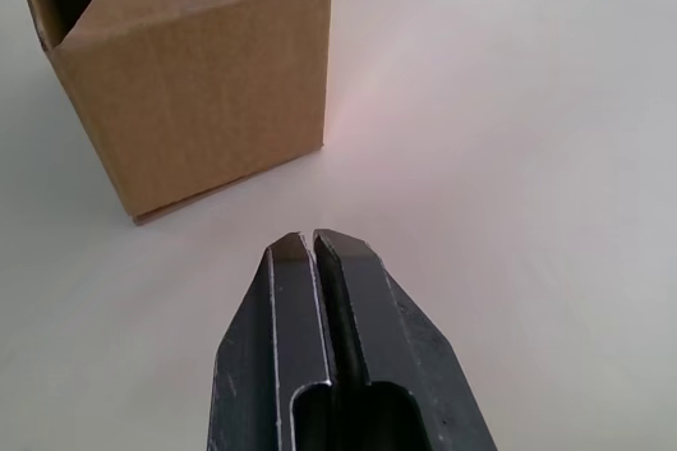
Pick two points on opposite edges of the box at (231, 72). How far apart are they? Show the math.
True size ≈ 7.2 cm
Edge pixels: (56, 72), (326, 72)
Apparent size = 326 - 56 = 270 px
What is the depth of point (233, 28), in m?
0.122
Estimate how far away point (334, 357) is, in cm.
6.6
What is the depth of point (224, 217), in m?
0.160
